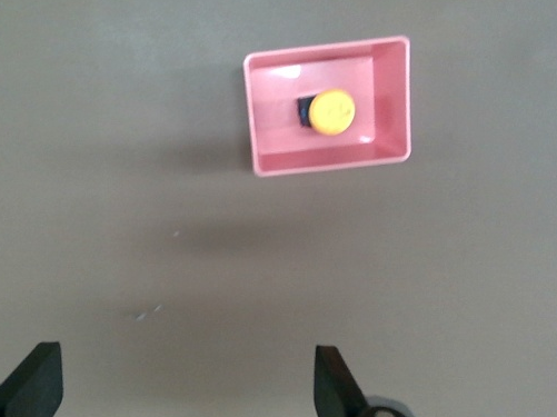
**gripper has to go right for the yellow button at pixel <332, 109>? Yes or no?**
yes

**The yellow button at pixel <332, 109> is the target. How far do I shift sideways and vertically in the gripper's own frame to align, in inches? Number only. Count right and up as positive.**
(4.3, 4.4)

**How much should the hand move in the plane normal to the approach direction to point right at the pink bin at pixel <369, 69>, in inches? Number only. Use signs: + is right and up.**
(6.5, 6.3)

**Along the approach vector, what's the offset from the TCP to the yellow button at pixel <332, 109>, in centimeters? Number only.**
22.0

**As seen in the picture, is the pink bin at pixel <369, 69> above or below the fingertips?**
above

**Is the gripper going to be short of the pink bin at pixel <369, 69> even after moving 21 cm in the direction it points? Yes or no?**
yes

